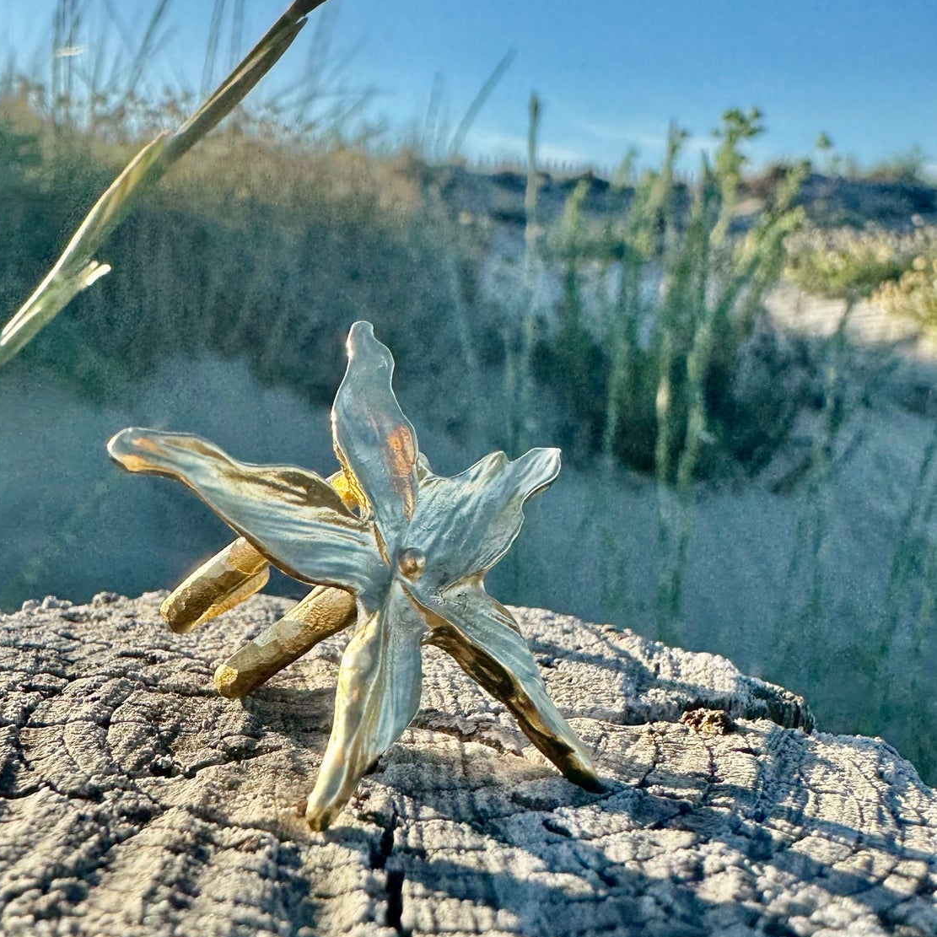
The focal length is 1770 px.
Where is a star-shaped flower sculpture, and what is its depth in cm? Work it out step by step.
Pixel: (367, 570)
Endpoints: (123, 428), (601, 789)
Apparent size = sqrt((601 - 123)^2 + (789 - 428)^2) = 599 px
Physical size: about 4.3 cm
Distance from the camera = focal length * physical size / apparent size = 1770 * 4.3 / 599 = 12.7 cm
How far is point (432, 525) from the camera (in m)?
0.130
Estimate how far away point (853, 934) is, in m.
0.104
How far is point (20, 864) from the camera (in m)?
0.106
